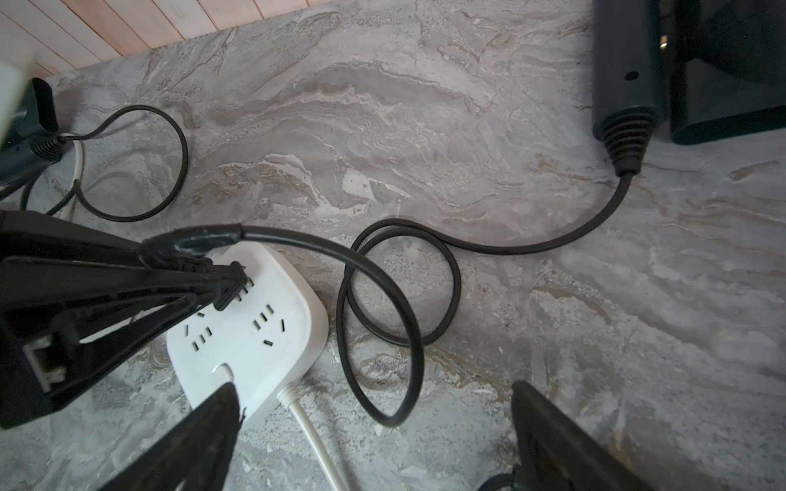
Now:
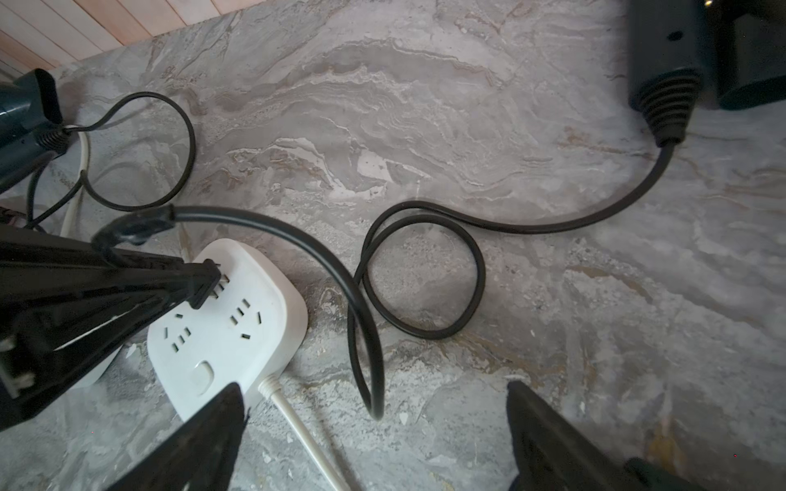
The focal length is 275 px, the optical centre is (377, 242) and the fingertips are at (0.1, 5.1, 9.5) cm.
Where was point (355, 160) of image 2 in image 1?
[340, 178]
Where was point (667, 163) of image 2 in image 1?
[625, 192]
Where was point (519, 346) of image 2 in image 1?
[488, 362]
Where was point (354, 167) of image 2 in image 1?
[339, 185]
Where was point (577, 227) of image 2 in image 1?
[546, 249]
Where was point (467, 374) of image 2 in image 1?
[439, 388]
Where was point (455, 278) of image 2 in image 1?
[430, 295]
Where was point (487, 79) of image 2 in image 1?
[466, 104]
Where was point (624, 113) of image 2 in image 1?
[590, 142]
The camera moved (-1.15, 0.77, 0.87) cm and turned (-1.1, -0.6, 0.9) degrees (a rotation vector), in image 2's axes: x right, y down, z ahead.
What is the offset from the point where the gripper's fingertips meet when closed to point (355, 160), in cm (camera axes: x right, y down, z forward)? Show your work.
Match in image 1: (340, 178)
Lens distortion: small
With the camera's turn undone = (340, 178) rotated by (1.1, 0.6, -0.9) degrees = (342, 173)
Disparity in x = 342 - 355 = -13 px
Pixels from centre = 342 - 377 = -35 px
Depth = (focal length × move right - pixels from centre × move ahead) / disparity = (275 × (-1.15) - (-35) × 0.87) / (-13) = (-316.25 - (-30.45)) / (-13) = -285.8 / (-13) = 22.0 cm
Right of the camera ≈ -1.7 cm
Down from the camera ≈ -6.1 cm
Offset = (right, down, depth) - fingertips = (-1.7, -6.1, 22.0) - (0.1, 5.1, 9.5) = (-1.8, -11.2, 12.5) cm
Between the fingers? no
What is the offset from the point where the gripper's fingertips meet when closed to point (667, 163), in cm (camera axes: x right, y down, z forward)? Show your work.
Match in image 1: (625, 192)
Lens distortion: small
With the camera's turn undone = (625, 192) rotated by (1.1, 0.6, -0.9) degrees = (630, 182)
Disparity in x = 630 - 667 = -37 px
Pixels from centre = 630 - 377 = 253 px
Depth = (focal length × move right - pixels from centre × move ahead) / disparity = (275 × (-1.15) - 253 × 0.87) / (-37) = (-316.25 - 220.11) / (-37) = -536.36 / (-37) = 14.5 cm
Right of the camera ≈ 15.4 cm
Down from the camera ≈ -3.9 cm
Offset = (right, down, depth) - fingertips = (15.4, -3.9, 14.5) - (0.1, 5.1, 9.5) = (15.3, -9.0, 5.0) cm
Between the fingers? no
